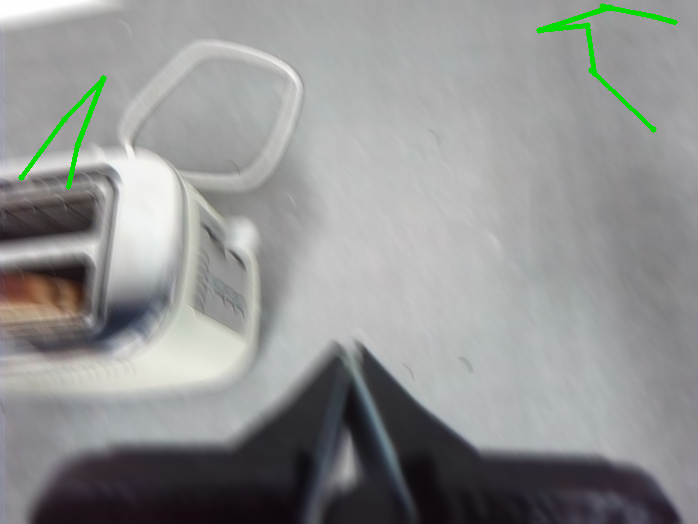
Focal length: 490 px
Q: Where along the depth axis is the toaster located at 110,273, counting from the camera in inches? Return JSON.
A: {"result_in": 12.9}
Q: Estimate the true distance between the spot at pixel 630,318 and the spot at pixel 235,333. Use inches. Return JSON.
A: {"result_in": 13.8}
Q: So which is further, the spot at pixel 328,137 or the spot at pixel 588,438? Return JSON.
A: {"result": "spot at pixel 328,137"}
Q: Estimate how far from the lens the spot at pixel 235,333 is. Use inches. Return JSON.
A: {"result_in": 16.4}
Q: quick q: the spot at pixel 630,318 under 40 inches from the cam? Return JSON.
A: {"result": true}
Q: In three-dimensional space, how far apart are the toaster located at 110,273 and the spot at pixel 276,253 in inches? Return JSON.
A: {"result_in": 8.0}
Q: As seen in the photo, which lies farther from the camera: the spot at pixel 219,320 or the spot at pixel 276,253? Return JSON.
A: {"result": "spot at pixel 276,253"}
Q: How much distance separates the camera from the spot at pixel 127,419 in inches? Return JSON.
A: {"result_in": 18.7}
